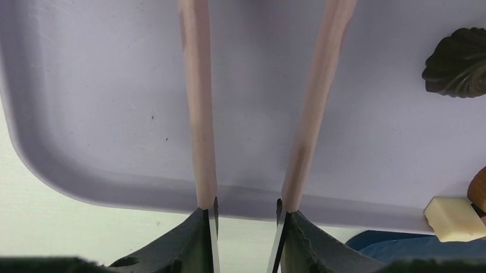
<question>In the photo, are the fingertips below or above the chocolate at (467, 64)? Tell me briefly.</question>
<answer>The fingertips appear below the chocolate at (467, 64) in the photo.</answer>
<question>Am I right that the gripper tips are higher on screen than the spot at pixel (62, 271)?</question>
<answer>Yes.</answer>
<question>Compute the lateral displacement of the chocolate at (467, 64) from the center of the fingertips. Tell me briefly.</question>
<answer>Looks like 86 millimetres right.</answer>
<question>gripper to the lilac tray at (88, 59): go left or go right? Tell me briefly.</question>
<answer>I'd say left.</answer>
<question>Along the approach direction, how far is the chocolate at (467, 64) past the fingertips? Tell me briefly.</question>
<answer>Around 24 millimetres to go.</answer>
